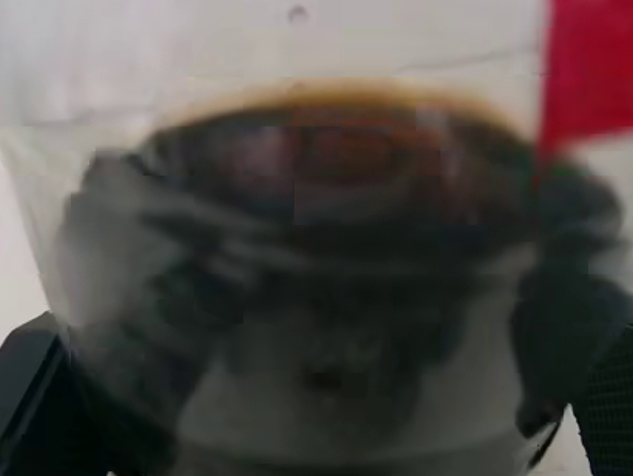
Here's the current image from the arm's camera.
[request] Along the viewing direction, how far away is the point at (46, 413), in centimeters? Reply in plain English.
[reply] Looks like 6.5 centimeters.
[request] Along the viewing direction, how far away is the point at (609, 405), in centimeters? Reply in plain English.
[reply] Looks like 8.1 centimeters.
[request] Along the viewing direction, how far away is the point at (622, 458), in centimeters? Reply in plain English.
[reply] Looks like 7.7 centimeters.
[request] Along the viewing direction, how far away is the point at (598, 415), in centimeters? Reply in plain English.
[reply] Looks like 8.2 centimeters.
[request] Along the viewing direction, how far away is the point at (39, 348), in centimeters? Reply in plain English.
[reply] Looks like 6.9 centimeters.
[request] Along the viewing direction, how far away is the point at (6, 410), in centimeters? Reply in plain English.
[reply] Looks like 6.2 centimeters.
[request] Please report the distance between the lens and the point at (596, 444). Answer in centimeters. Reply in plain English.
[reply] 8.2 centimeters.
